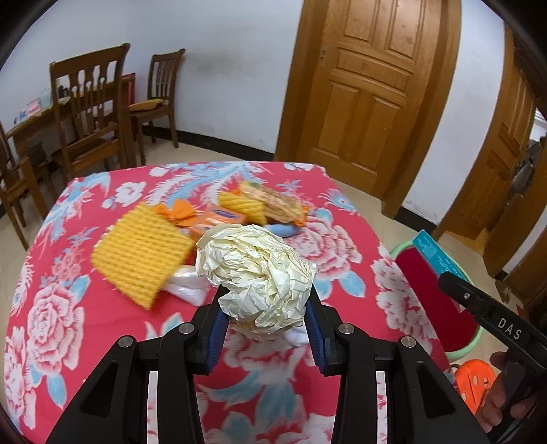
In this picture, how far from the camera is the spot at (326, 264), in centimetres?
25.0 centimetres

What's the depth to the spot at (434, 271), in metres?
0.153 metres

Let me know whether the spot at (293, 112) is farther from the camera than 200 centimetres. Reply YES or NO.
NO

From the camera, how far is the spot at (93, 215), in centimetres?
24.6 centimetres

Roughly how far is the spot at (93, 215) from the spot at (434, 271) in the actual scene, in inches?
17.6 inches

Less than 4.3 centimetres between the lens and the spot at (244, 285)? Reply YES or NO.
NO

